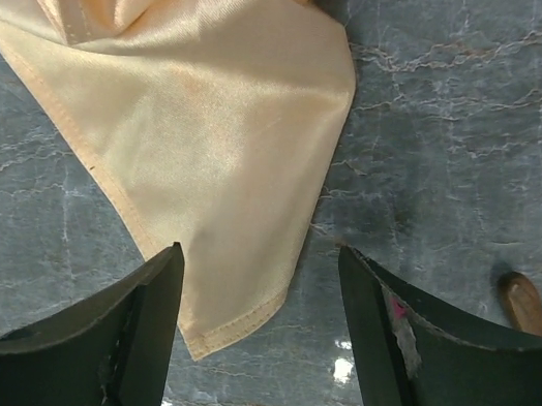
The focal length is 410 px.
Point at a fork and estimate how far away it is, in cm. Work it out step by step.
Pixel: (523, 304)
Endpoints: (508, 316), (541, 299)
Size in the image = √((541 - 508)² + (316 - 299)²) = 37 px
Actual size ≈ 1.2 cm
Depth = focal length × actual size / size in the image = 410 × 1.2 / 37 = 13.3 cm
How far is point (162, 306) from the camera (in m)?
0.12
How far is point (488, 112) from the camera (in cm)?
14.2
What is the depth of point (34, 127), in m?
0.17
